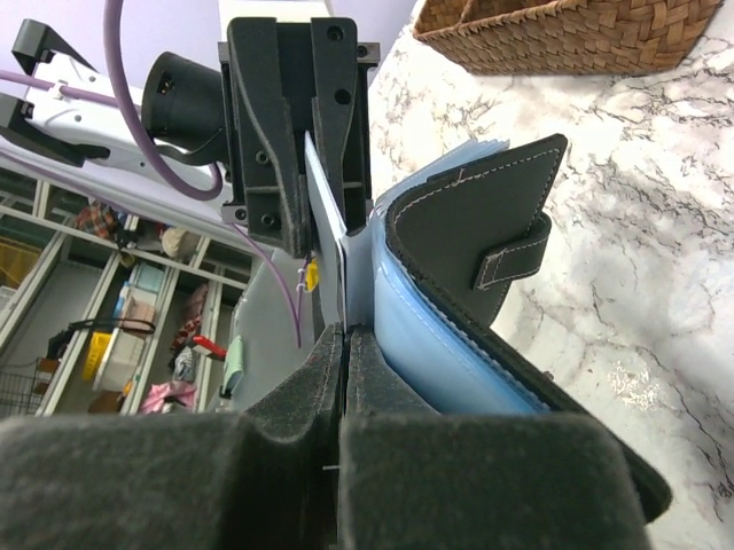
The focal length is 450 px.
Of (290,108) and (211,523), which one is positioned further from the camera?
(290,108)

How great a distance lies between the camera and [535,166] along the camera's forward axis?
171 mm

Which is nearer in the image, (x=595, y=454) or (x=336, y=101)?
(x=595, y=454)

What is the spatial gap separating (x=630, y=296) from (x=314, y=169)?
7.52 inches

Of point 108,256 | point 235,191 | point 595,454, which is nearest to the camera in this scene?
point 595,454

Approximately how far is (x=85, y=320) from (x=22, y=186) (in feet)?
2.898

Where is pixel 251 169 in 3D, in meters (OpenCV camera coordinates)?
(-0.057, -0.052, 0.215)

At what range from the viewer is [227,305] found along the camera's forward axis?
10.032ft

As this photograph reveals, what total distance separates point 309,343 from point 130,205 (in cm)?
50.1

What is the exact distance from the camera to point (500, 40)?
1.110ft

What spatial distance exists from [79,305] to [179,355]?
61.0 cm

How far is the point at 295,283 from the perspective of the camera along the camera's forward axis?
0.800 meters

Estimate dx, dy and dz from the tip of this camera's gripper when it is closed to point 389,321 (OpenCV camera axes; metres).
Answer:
(0.011, -0.008, -0.033)

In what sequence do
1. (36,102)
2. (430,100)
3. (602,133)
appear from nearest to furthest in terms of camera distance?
1. (602,133)
2. (36,102)
3. (430,100)

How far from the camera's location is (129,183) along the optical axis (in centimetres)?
83.8

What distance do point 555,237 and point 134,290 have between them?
105.58 inches

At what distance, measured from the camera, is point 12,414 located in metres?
1.996

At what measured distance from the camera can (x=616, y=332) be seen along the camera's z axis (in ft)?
0.810

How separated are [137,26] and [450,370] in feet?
2.766

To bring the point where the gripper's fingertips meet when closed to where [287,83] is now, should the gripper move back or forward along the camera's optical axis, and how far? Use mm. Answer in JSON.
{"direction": "forward", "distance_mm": 52}

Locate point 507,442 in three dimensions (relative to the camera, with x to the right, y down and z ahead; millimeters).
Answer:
(10, 12, 32)

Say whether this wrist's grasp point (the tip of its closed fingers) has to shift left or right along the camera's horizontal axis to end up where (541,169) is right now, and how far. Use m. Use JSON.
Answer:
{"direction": "right", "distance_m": 0.072}

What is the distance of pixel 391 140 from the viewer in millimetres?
621

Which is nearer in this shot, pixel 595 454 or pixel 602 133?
pixel 595 454

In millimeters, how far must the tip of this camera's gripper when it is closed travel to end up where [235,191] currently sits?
127

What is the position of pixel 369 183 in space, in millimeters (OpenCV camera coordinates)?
(0, -49, 233)

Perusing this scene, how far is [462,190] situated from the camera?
159mm
